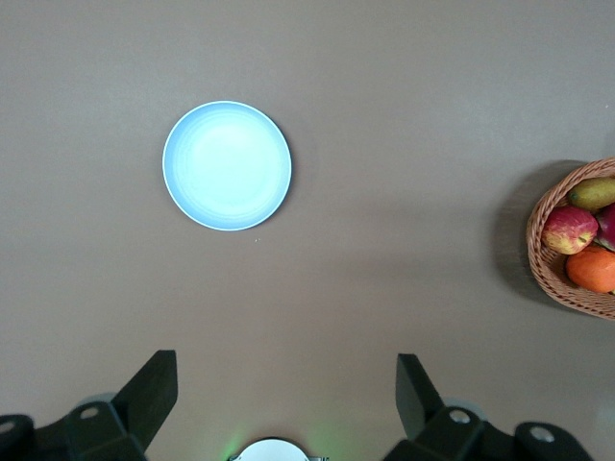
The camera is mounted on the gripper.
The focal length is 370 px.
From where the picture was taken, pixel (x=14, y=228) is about 61.9 centimeters away.
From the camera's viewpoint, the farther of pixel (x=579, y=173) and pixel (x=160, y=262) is pixel (x=160, y=262).
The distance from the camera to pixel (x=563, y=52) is 57.3 centimeters.
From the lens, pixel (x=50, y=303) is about 64.9 centimeters away.
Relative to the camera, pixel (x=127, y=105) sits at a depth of 58.0 centimeters.
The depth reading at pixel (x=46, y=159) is 59.6 centimeters.
